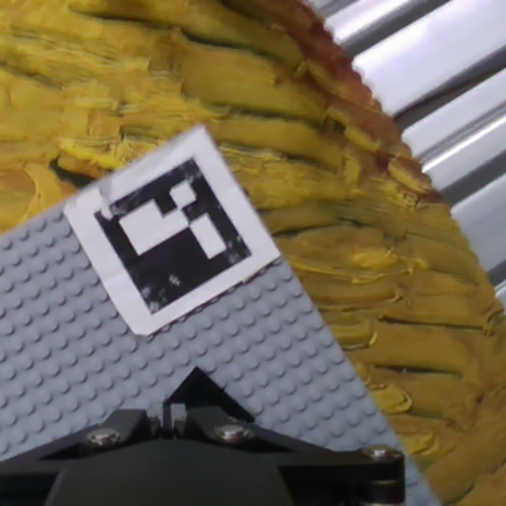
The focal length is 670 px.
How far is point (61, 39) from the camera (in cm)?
29.5
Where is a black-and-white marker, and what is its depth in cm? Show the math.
Pixel: (172, 236)
Endpoints: (98, 273), (242, 190)
Span in the image = √((242 - 98)² + (273 - 190)²) = 166 px
Actual span ≈ 7.1 cm
Distance from the camera = focal length · actual span / span in the image = 670 · 7.1 / 166 = 28.7 cm
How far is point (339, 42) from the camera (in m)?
0.30
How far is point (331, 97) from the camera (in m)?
0.30
